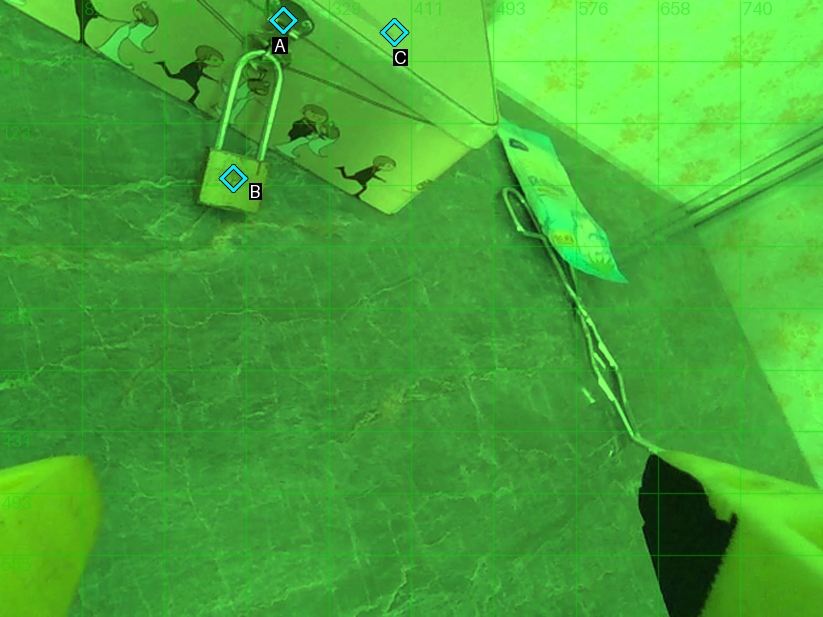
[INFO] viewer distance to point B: 0.256m.
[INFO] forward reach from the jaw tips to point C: 0.226m.
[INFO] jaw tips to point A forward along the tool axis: 0.196m.
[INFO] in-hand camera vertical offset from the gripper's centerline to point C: Up: 0.060m.
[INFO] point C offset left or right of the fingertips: Right: 0.013m.
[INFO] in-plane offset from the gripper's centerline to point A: Left: 0.037m and up: 0.066m.
